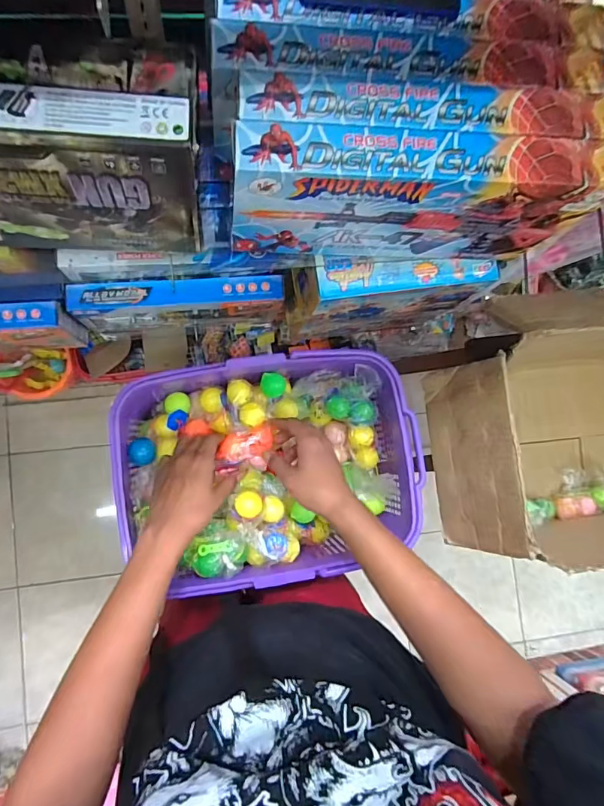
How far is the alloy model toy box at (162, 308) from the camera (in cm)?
81.2
